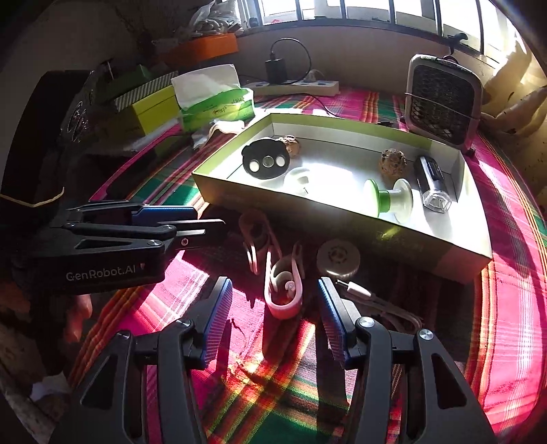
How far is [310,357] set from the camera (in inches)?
3.95

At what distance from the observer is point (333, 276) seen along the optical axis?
0.11 meters

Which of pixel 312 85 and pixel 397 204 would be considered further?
pixel 312 85

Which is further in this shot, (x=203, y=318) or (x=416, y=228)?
(x=416, y=228)

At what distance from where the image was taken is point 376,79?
0.42 metres

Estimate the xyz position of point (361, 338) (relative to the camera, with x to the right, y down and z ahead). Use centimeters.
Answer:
(3.6, 4.3, 7.0)

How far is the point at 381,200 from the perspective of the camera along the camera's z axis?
0.420 ft

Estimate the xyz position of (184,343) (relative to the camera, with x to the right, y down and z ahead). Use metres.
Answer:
(-0.033, 0.044, 0.067)

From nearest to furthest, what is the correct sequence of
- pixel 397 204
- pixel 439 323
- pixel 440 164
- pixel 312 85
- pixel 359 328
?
1. pixel 359 328
2. pixel 439 323
3. pixel 397 204
4. pixel 440 164
5. pixel 312 85

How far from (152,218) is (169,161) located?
174mm

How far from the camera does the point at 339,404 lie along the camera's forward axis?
7.8 centimetres

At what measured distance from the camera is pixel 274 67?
0.40m

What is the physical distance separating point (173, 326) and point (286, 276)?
7.1 centimetres

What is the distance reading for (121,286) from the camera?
0.230ft

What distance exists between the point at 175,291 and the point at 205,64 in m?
0.66

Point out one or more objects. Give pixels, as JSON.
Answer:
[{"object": "plaid cloth", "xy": [506, 307]}]

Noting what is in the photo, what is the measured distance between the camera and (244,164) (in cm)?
19.2

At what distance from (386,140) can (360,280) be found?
0.17 metres
